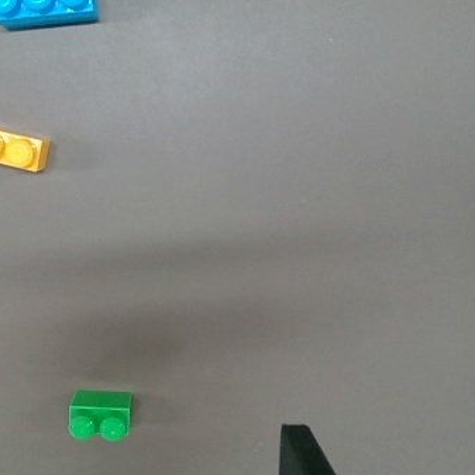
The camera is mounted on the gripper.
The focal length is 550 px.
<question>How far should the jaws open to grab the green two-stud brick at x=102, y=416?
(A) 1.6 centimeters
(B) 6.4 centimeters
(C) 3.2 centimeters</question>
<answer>B</answer>
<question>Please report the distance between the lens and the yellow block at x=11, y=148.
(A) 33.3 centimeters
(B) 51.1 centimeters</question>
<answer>B</answer>
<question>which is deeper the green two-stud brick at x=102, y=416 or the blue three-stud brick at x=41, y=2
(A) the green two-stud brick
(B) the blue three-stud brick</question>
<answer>A</answer>
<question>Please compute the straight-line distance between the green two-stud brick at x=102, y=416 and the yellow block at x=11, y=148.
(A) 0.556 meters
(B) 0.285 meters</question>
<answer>B</answer>
